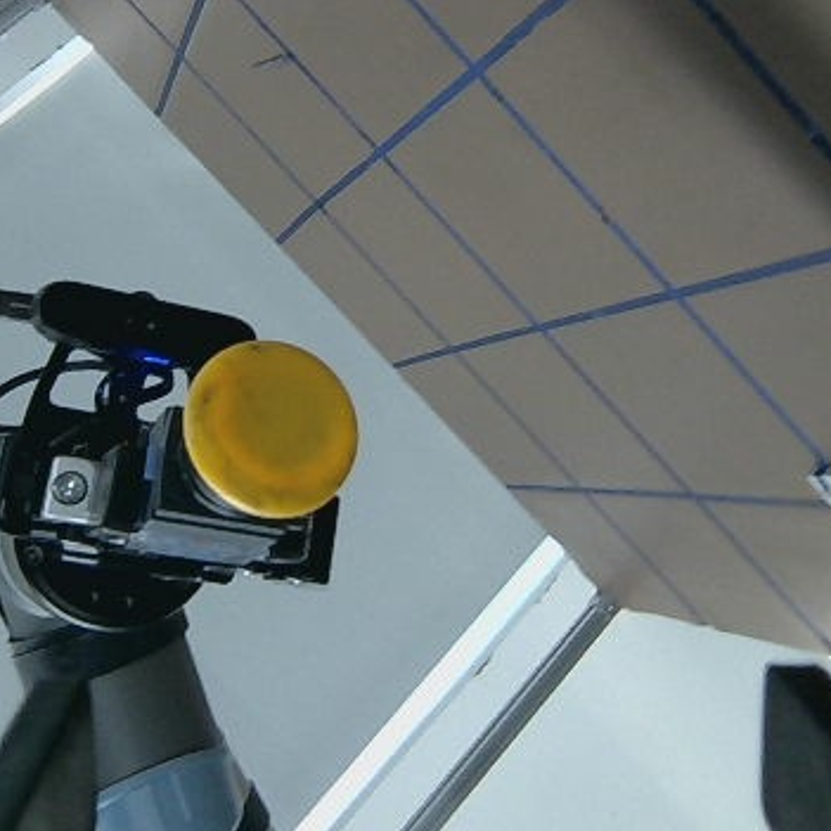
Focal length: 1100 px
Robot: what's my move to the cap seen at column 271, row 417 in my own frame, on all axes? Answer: left by 3.1 cm, up by 1.0 cm and forward by 14.3 cm
